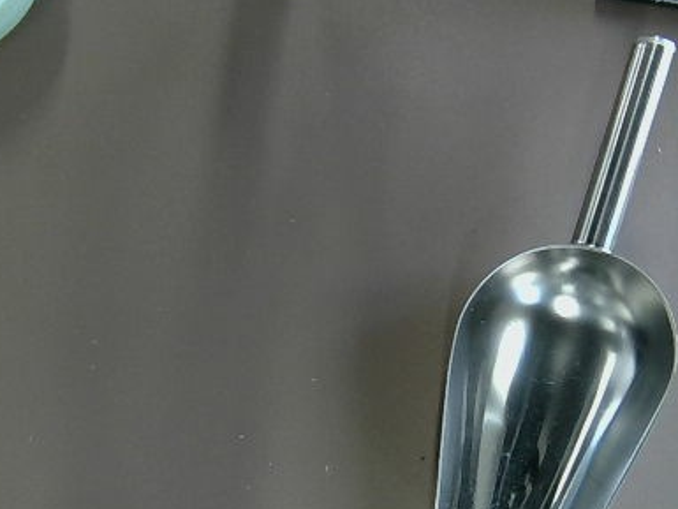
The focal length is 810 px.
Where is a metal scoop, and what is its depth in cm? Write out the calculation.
Pixel: (566, 339)
Edges: (501, 266), (675, 335)
Size in pixels = sqrt((675 - 501)**2 + (335 - 266)**2) = 187 px
Actual size ~ 8.0 cm
Distance = focal length * actual size / size in pixels = 810 * 8.0 / 187 = 34.7 cm
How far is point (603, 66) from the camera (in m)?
0.401
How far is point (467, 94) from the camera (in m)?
0.399
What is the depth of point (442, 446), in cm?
37.0
